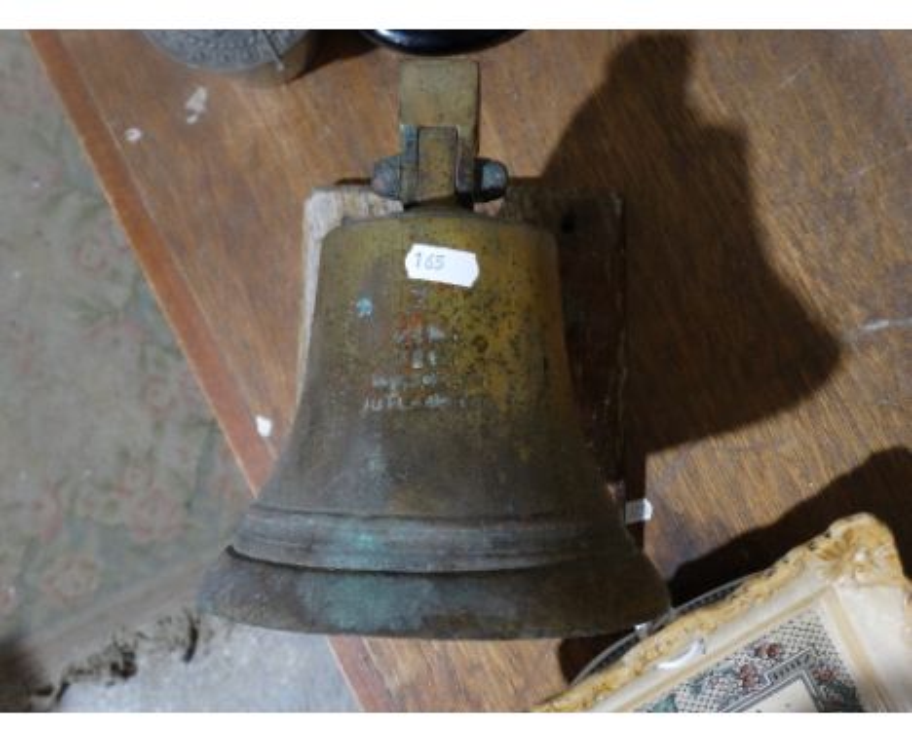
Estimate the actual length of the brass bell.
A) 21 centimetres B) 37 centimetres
A
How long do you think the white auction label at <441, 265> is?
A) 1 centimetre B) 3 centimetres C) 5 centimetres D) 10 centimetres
B
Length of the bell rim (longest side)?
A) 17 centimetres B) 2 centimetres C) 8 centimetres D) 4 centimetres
A
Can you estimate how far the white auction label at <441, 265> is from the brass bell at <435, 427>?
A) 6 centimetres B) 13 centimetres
A
